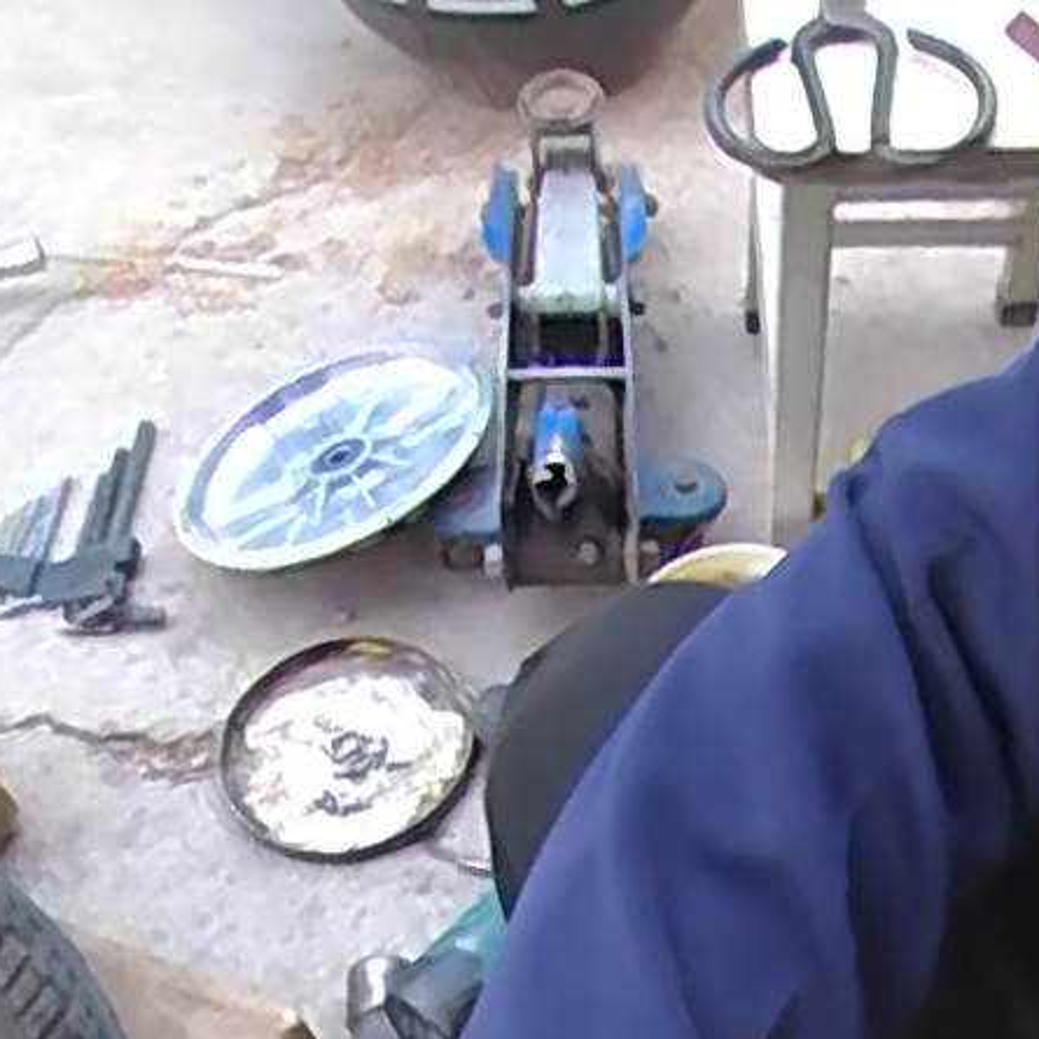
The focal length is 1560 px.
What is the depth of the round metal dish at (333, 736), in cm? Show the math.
Edge pixels: (218, 749), (480, 749)
True size ~ 15.4 cm
Size in pixels = 480 - 218 = 262 px
Depth = focal length * true size / size in pixels = 1560 * 15.4 / 262 = 91.7 cm
